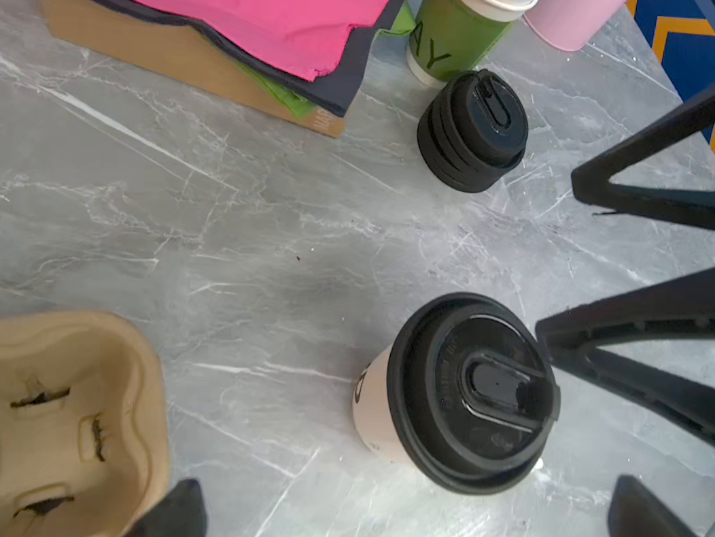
- After turning this image 90 degrees to the left, is the lid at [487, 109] in the bottom or top half?
- Top.
- If the photo were mistakenly rotated 180 degrees and then flipped left-to-right, which side of centre would the lid be on, left or right?
- Right.
